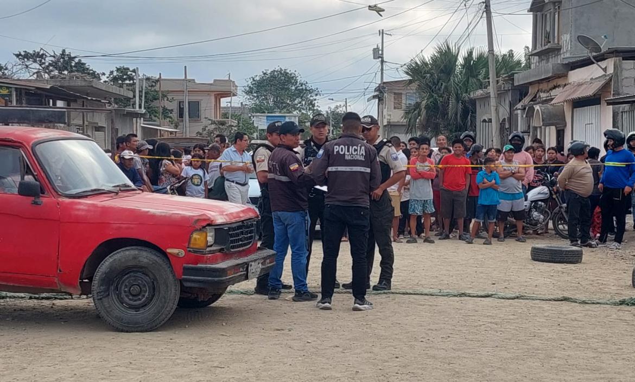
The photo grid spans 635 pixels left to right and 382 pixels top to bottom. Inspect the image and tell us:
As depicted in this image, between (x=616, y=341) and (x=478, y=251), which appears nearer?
(x=616, y=341)

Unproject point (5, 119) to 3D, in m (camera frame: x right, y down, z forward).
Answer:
(-4.24, -0.98, 11.09)

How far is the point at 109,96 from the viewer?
3228 centimetres

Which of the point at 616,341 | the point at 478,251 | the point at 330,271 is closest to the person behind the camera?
the point at 616,341

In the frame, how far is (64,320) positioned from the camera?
802 centimetres

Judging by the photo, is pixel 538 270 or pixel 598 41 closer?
pixel 538 270

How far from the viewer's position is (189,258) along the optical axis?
24.0 ft

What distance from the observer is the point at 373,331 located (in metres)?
7.46

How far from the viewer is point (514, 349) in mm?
6766

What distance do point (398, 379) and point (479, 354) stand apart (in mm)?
1049

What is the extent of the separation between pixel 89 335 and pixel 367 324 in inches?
101

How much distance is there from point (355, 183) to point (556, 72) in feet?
61.6

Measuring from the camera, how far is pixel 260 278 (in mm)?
9539

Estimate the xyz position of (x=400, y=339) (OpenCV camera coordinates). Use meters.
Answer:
(0.72, 1.30, 7.14)

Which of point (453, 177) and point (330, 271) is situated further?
point (453, 177)

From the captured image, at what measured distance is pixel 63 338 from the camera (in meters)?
7.12

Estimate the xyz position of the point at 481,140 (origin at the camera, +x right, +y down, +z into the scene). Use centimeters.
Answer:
(734, -227, 3659)

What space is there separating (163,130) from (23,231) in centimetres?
4166

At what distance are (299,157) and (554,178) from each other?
861 cm

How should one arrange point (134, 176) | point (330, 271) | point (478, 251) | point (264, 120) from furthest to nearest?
1. point (264, 120)
2. point (478, 251)
3. point (134, 176)
4. point (330, 271)

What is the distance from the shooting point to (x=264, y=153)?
9.28 meters

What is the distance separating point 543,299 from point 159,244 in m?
4.40

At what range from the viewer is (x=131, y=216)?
24.0 ft
